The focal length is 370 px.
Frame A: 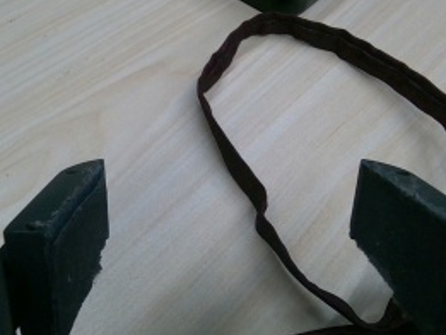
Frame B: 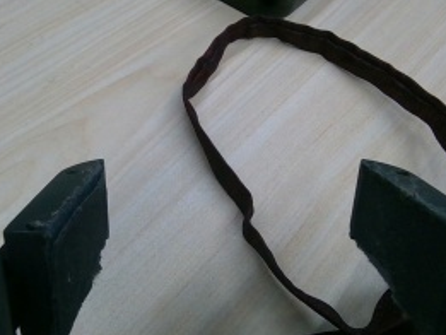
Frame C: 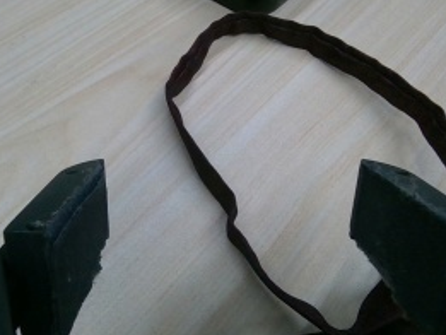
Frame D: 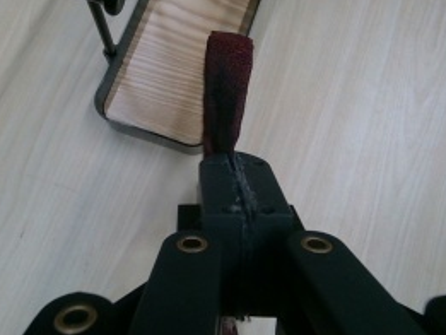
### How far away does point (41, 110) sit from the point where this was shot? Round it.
Approximately 31 cm.

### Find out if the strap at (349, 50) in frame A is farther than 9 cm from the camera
Yes.

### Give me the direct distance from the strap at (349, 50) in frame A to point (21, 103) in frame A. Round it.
Approximately 17 cm.

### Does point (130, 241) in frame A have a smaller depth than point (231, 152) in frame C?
Yes.

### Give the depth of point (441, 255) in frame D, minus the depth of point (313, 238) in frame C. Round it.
16 cm.

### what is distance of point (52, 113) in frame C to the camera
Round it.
Approximately 17 cm.

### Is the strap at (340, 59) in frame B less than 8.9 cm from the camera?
No.

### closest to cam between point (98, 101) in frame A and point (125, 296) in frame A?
Point (125, 296) in frame A.

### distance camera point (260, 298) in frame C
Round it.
Approximately 14 cm.

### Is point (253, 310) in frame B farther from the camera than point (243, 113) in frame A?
No.

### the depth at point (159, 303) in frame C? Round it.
Approximately 13 cm.

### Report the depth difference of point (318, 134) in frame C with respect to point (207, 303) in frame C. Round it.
Approximately 4 cm.

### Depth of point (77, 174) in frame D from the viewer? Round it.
Approximately 30 cm.

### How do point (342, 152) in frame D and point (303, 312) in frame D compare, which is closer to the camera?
Point (303, 312) in frame D.

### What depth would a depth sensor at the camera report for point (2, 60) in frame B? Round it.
Approximately 19 cm.

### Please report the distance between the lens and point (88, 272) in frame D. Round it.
Approximately 28 cm.

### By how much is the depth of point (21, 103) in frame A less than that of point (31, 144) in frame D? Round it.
12 cm.

